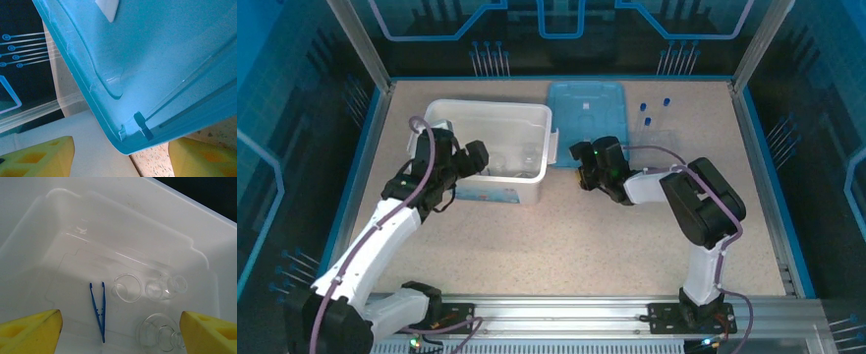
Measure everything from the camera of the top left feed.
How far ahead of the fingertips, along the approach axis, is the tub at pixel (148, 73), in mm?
26
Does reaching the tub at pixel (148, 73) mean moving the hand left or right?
right
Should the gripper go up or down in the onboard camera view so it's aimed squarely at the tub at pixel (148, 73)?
up
